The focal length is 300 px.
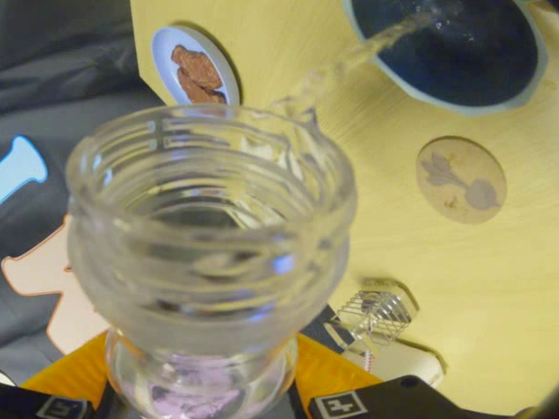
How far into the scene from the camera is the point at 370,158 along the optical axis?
285 mm

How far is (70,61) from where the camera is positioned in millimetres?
603

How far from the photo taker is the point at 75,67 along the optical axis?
1.996 ft

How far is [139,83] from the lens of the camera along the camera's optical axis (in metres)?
0.663

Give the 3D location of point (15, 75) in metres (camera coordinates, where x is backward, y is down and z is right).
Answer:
(-0.547, -0.496, -0.765)

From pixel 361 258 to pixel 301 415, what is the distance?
35.9 cm

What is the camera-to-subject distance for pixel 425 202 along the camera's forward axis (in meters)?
0.263

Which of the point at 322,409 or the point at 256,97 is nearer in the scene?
the point at 322,409

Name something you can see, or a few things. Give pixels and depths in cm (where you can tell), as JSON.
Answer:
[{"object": "yellow table", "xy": [524, 300]}, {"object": "small white dish", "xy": [194, 66], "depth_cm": 34.8}, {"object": "small wire basket", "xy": [377, 316]}, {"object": "dark blue cup", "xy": [444, 26]}, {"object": "round cork coaster", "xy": [461, 180]}, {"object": "clear plastic bottle", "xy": [210, 237]}]

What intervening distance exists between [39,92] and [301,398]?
37.38 inches

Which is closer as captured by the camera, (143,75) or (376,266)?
(376,266)

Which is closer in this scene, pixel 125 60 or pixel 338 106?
pixel 338 106

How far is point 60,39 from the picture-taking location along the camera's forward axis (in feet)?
1.979

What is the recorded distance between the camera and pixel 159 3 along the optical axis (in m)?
0.288

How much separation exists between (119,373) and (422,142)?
0.865 feet

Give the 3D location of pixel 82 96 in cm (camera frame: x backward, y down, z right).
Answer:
(-61.3, -36.0, -50.6)

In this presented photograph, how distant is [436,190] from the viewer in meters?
0.243

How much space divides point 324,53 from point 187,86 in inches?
10.26
